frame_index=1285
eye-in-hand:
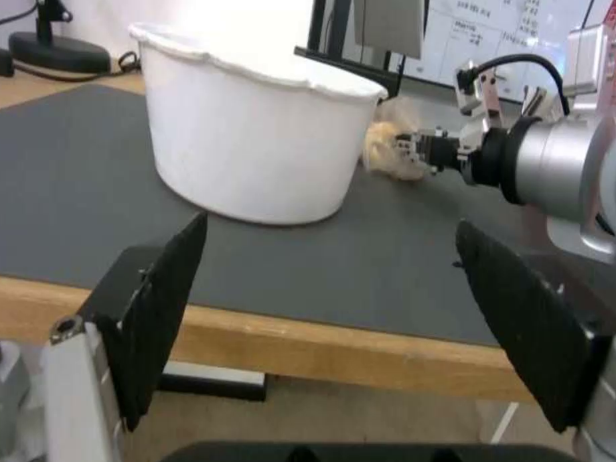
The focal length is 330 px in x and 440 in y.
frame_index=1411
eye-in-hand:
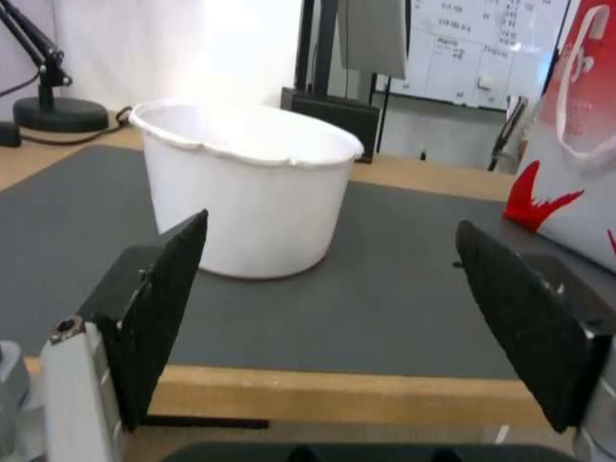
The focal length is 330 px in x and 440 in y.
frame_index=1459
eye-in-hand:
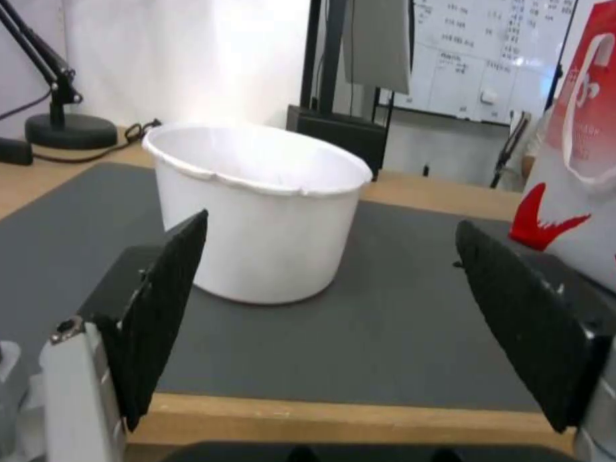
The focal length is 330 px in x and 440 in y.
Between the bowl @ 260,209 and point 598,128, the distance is 45.4 cm.
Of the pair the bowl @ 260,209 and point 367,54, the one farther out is point 367,54.
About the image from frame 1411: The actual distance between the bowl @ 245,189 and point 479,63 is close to 314.6 cm.
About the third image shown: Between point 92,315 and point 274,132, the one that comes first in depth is point 92,315.
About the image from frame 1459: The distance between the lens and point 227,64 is 76.3 cm.
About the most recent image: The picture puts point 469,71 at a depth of 278.5 cm.
